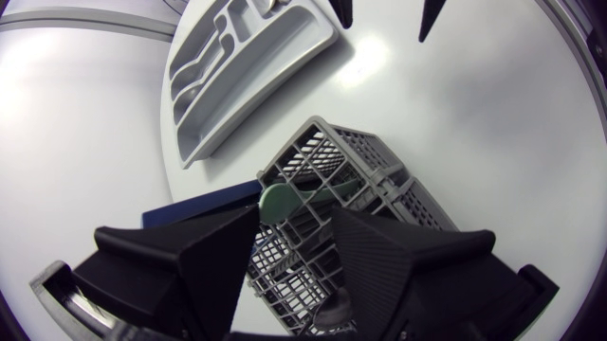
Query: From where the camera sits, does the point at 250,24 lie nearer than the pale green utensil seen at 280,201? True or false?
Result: False
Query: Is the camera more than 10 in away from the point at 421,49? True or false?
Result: False
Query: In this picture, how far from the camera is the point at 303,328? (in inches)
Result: 5.2 in
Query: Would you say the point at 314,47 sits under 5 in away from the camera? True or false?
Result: False
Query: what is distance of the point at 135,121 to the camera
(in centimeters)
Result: 60.2 cm
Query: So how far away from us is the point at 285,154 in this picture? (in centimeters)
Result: 13.7 cm
